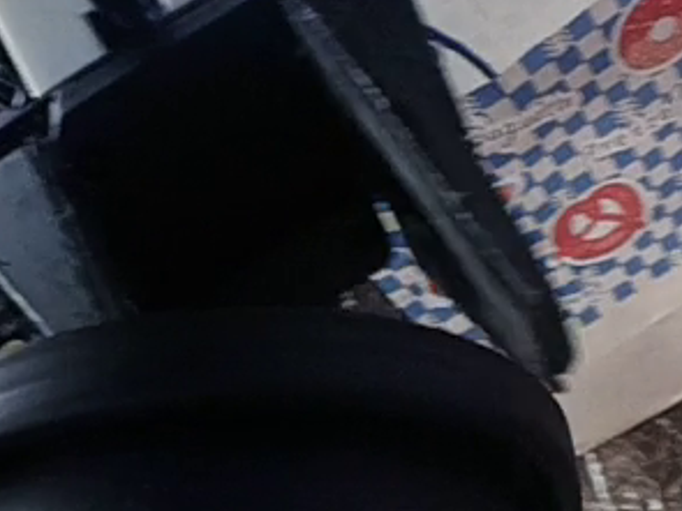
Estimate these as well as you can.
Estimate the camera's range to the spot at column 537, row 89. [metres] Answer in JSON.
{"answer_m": 0.316}
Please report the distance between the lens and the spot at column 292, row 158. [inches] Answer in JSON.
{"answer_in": 6.1}
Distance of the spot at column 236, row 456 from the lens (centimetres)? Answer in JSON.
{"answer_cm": 6.3}
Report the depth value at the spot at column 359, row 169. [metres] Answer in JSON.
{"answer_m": 0.161}
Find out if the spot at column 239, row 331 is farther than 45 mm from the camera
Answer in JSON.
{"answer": true}
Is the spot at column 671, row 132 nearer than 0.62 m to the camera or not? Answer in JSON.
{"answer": true}
